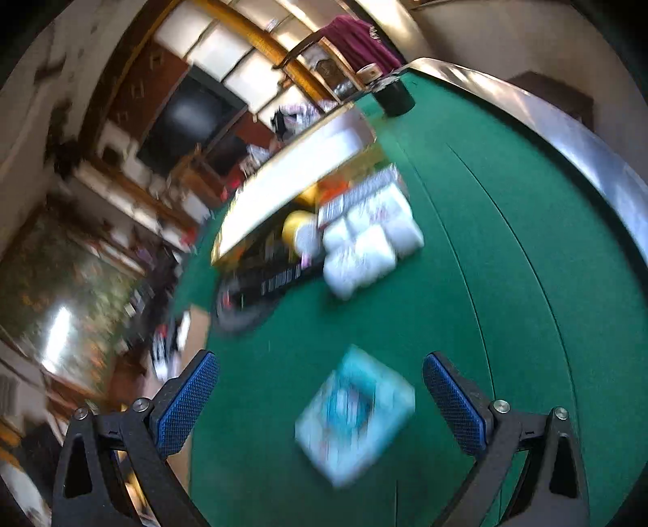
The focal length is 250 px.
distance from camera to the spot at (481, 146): 18 cm.
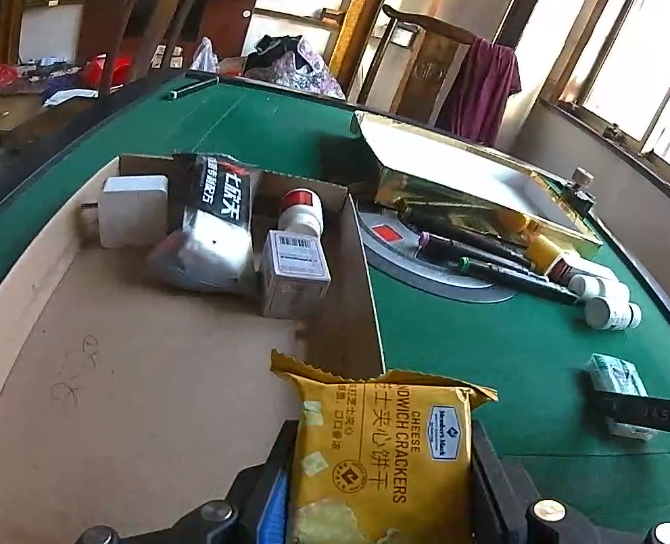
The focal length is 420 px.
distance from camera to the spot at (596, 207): 151 cm.
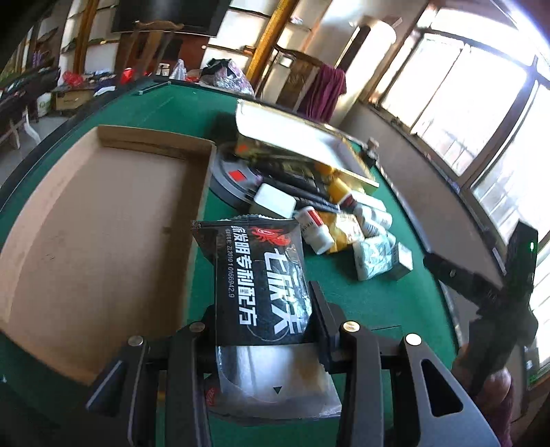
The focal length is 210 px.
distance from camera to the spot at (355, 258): 28 cm.
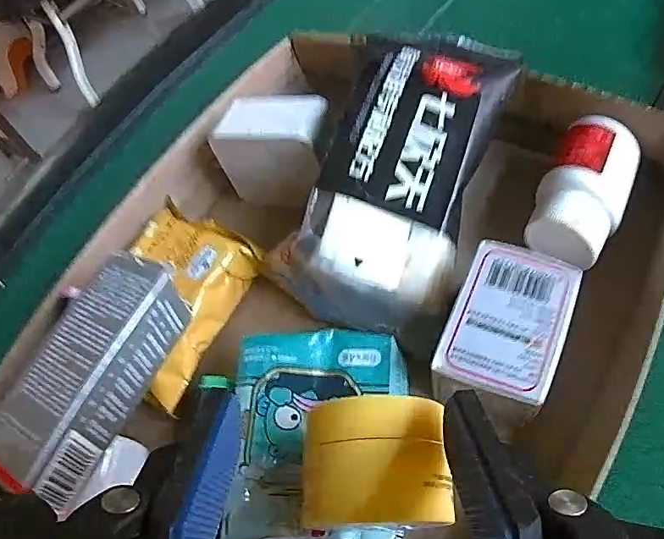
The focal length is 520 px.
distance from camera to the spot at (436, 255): 17 cm.
